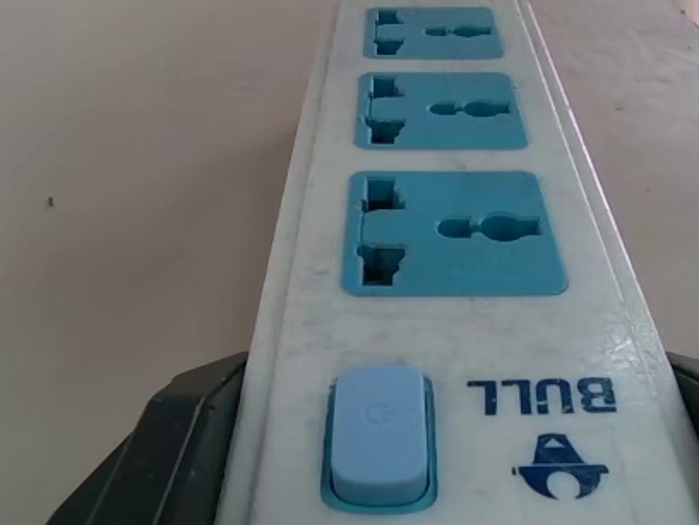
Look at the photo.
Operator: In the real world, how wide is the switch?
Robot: ~0.4 inches
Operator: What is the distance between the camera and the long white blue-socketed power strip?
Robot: ~2.9 inches
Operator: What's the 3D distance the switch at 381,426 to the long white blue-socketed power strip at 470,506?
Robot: ~0.5 inches
